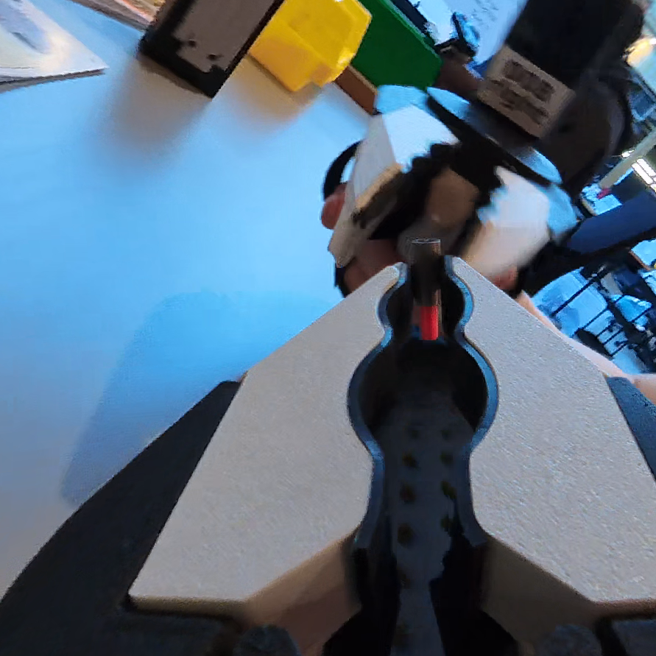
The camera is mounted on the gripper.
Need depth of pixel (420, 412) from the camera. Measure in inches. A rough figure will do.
12 in
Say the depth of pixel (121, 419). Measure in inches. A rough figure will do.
8 in
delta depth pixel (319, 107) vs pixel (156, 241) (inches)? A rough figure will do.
16 in
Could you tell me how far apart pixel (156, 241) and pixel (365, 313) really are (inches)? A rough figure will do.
8 in
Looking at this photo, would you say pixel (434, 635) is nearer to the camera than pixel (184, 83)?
yes
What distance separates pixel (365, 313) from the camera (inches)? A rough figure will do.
4 in
